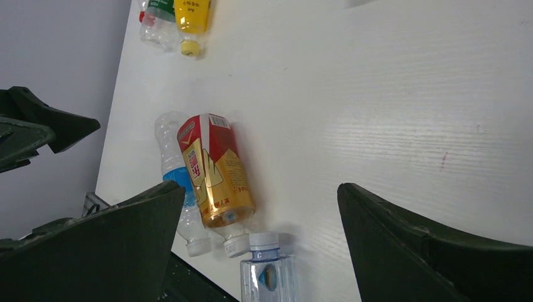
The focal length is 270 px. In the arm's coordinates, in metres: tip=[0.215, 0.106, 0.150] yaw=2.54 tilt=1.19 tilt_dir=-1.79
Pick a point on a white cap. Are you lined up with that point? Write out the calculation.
White cap: at (263, 240)
Spot straight below the gripper: (365, 188)
Error right in the image ≈ -0.095 m
Error up in the image ≈ -0.054 m
Image right, in the arm's axes = (cos(yaw), sin(yaw)) = (cos(2.54), sin(2.54)) = (-0.824, 0.566)
Image up, in the arm's axes = (-sin(yaw), cos(yaw)) = (-0.566, -0.824)
Move = error right × image right + error up × image up = -0.095 × (-0.824, 0.566) + (-0.054) × (-0.566, -0.824) = (0.109, -0.009) m
Target = tip + move = (0.215, 0.106) + (0.109, -0.009) = (0.324, 0.097) m
Length of the move = √(0.109² + (-0.009)²) = 0.109 m
Lined up (within 0.02 m)? 0.109 ≥ 0.02, so no
